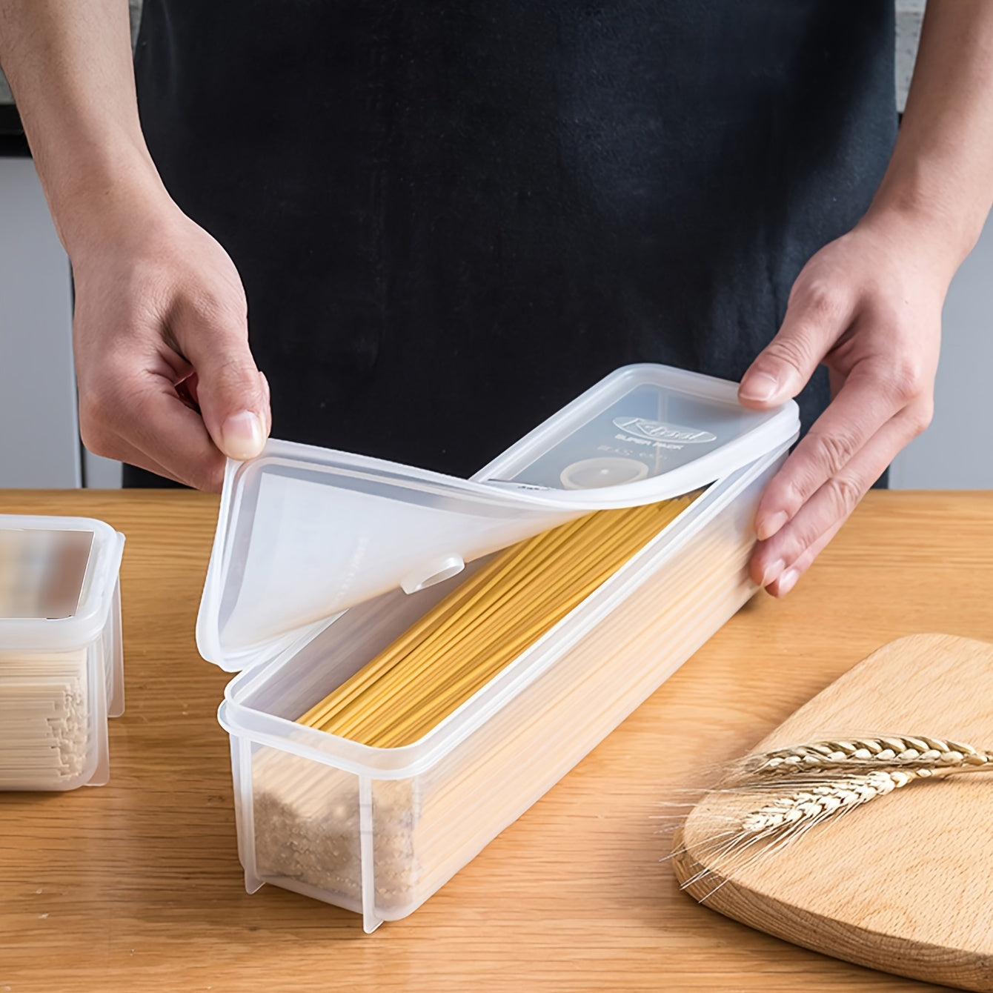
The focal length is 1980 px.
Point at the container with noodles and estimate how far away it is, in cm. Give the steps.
Location: (466, 624)
Endpoints: (237, 792), (794, 405)
Apparent span = √((794 - 237)² + (792 - 405)²) = 678 px
True span ≈ 23.3 cm
Depth = focal length · true span / apparent span = 1980 · 23.3 / 678 = 68.0 cm
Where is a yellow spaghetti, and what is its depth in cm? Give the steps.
Location: (484, 625)
Endpoints: (329, 732), (695, 493)
Apparent span = √((695 - 329)² + (732 - 493)²) = 437 px
True span ≈ 15.6 cm
Depth = focal length · true span / apparent span = 1980 · 15.6 / 437 = 70.7 cm
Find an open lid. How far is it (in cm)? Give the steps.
Location: (440, 519)
Endpoints: (207, 583), (792, 404)
Apparent span = √((792 - 207)² + (583 - 404)²) = 612 px
True span ≈ 20.9 cm
Depth = focal length · true span / apparent span = 1980 · 20.9 / 612 = 67.6 cm
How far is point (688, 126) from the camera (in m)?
1.006
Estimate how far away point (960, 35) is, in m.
0.931
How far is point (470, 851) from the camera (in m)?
0.668
